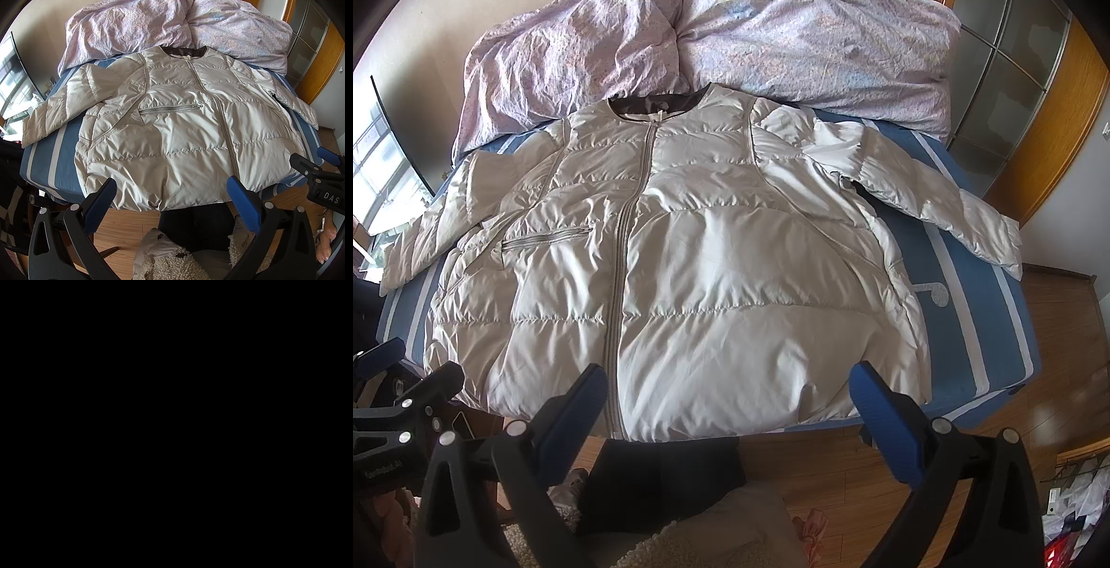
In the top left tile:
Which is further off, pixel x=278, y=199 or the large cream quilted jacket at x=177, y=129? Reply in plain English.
Measured from the camera, the farther of pixel x=278, y=199 and the large cream quilted jacket at x=177, y=129 is pixel x=278, y=199.
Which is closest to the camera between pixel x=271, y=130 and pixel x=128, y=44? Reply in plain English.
Comparing pixel x=271, y=130 with pixel x=128, y=44, the nearer to the camera is pixel x=271, y=130.
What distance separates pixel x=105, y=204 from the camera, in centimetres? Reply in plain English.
From where the picture was taken, pixel x=105, y=204 is about 8.1 cm away.
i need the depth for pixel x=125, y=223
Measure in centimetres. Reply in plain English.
Pixel x=125, y=223 appears at a camera distance of 76.4 cm.
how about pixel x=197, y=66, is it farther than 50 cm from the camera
Nope.
